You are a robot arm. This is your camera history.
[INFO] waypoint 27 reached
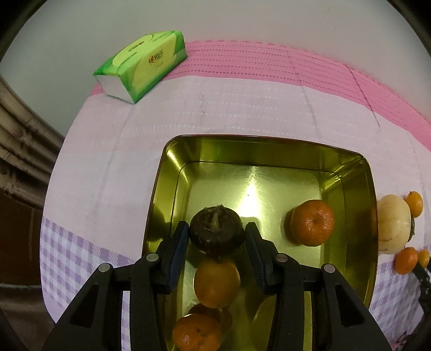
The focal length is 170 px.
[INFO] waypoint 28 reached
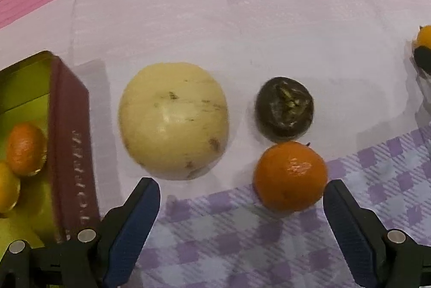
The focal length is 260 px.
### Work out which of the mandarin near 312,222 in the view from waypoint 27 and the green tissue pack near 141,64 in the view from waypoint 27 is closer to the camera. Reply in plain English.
Looking at the mandarin near 312,222 in the view from waypoint 27 and the green tissue pack near 141,64 in the view from waypoint 27, the camera sits closer to the mandarin.

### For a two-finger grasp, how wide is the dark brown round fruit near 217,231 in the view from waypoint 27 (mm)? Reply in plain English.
From the image, the width of the dark brown round fruit near 217,231 in the view from waypoint 27 is estimated at 38 mm.

